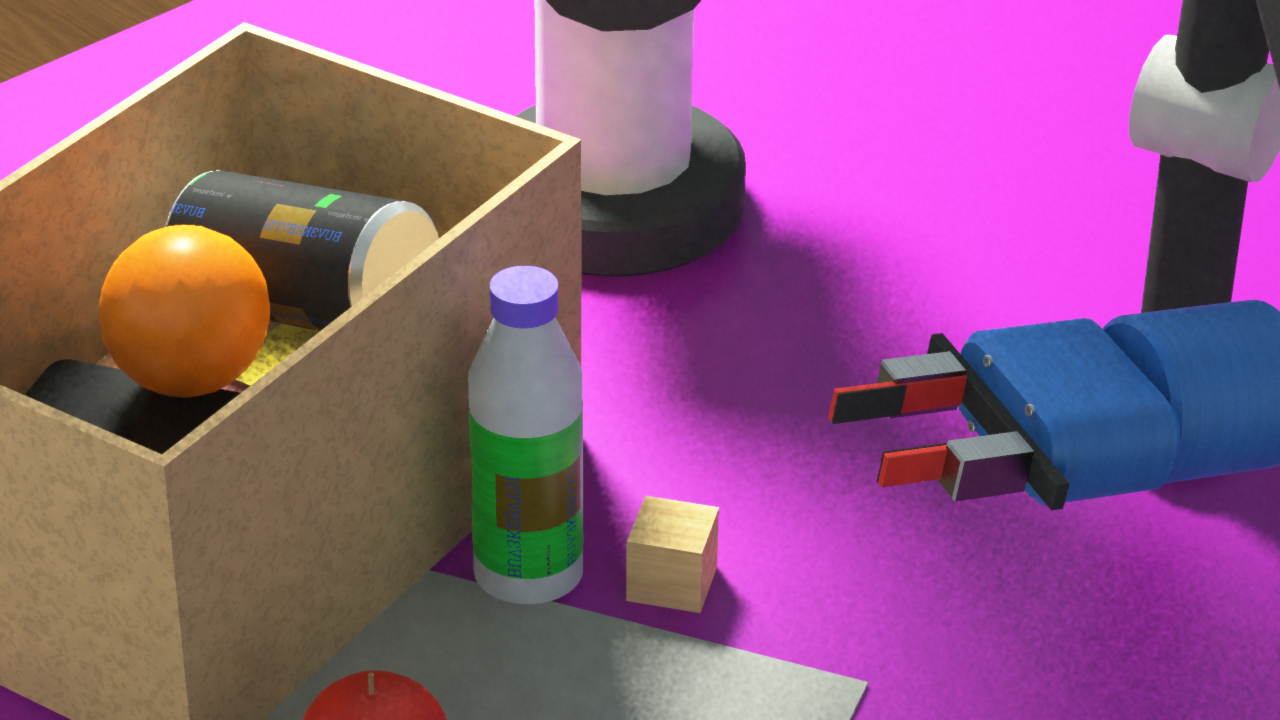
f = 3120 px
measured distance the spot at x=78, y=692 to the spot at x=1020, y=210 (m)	0.63
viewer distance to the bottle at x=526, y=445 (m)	1.39
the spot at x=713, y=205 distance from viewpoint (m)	1.66
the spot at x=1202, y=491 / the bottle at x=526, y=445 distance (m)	0.35
